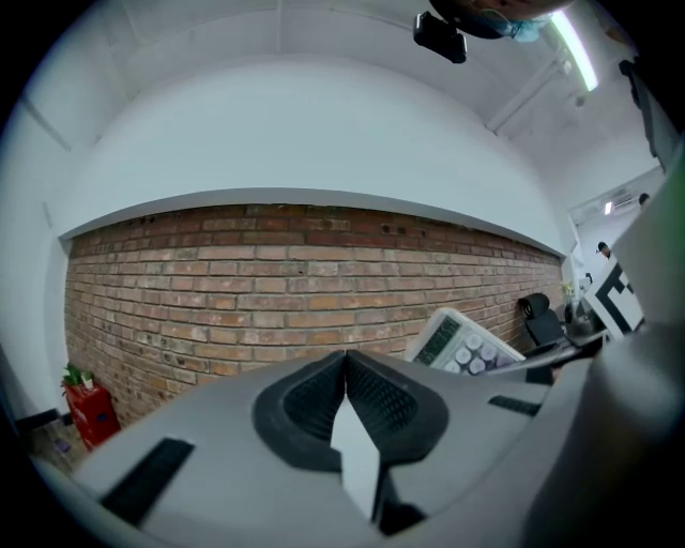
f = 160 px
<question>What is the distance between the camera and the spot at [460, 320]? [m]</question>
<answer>0.156 meters.</answer>
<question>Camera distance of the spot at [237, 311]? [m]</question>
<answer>I'd estimate 0.474 meters.</answer>
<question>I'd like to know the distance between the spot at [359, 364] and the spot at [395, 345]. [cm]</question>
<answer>I get 54.2 centimeters.</answer>
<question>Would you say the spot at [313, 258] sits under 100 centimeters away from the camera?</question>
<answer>yes</answer>
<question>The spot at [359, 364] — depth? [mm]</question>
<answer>It's roughly 92 millimeters from the lens.</answer>
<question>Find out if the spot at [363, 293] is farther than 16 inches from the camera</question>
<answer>yes</answer>
